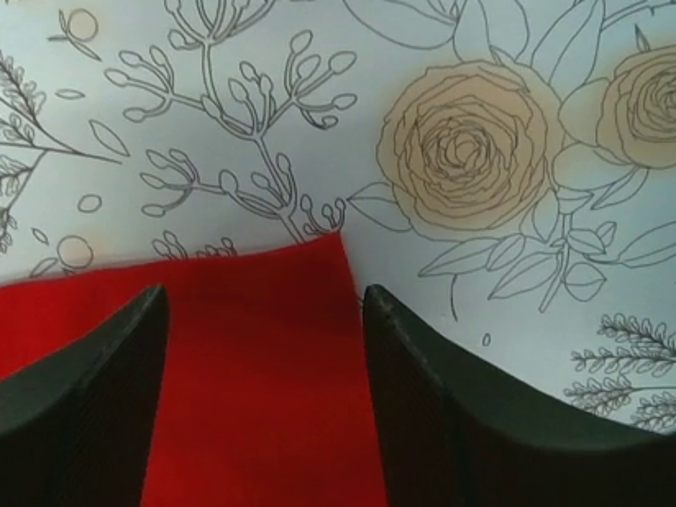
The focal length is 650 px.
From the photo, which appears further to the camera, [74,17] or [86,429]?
[74,17]

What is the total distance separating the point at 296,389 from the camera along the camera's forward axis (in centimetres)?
16.7

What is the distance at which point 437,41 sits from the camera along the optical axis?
0.14m

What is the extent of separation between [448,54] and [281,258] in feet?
0.20

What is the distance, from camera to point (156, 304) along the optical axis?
130mm

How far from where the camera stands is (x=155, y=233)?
15.3 cm

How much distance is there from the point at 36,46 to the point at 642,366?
0.16 meters

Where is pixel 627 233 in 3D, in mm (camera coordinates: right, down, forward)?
(65, -5, 152)

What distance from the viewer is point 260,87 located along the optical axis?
14.0cm

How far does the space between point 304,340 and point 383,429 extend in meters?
0.04

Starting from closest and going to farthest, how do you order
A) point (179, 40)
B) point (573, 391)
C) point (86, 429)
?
1. point (86, 429)
2. point (179, 40)
3. point (573, 391)

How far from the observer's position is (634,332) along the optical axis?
161 mm

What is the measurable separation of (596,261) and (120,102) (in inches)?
4.52

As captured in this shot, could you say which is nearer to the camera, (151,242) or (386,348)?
(386,348)

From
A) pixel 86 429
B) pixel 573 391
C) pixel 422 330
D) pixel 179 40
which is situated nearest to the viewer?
pixel 86 429

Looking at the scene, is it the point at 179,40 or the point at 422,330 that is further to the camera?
the point at 179,40

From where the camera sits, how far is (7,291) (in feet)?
0.52

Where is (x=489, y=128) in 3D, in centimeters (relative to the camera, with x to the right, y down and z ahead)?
(3.3, -2.7, 14.3)

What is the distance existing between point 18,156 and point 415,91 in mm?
94

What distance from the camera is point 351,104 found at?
141 millimetres

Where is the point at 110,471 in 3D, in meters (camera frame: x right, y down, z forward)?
(-0.034, 0.032, 0.094)

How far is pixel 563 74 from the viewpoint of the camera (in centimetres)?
13.9

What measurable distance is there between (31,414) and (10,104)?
0.314 ft
